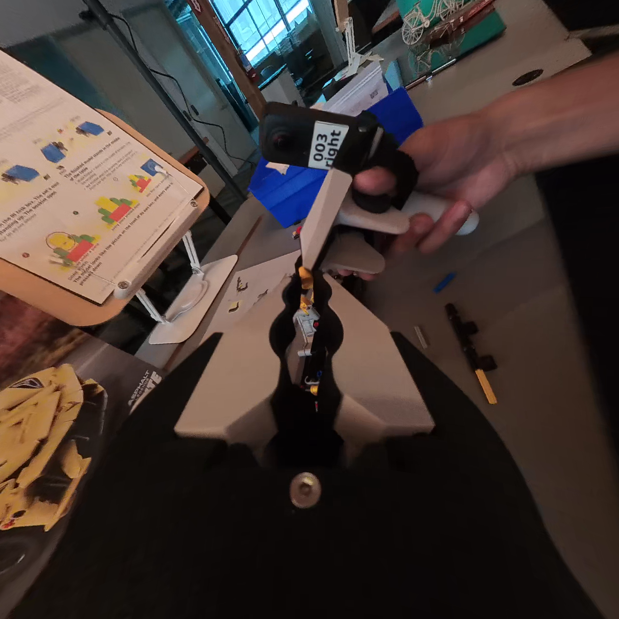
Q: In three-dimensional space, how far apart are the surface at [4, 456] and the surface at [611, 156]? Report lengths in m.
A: 0.622 metres
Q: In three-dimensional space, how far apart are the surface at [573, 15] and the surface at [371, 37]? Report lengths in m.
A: 3.062 metres
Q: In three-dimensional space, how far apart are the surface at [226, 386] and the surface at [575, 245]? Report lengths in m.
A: 0.261 metres
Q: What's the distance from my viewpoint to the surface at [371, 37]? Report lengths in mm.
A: 2795 millimetres
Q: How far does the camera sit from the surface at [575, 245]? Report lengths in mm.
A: 193 millimetres
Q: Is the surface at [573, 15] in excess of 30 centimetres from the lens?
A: yes
